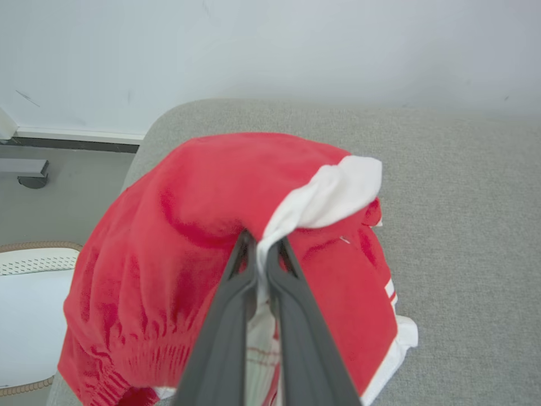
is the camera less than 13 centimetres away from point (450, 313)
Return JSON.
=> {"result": false}
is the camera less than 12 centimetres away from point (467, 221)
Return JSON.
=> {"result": false}
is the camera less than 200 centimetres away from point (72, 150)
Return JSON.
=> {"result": true}
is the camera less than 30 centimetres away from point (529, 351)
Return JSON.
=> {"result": true}
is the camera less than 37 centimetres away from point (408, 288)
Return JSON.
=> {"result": true}
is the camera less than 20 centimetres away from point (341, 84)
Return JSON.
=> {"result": false}
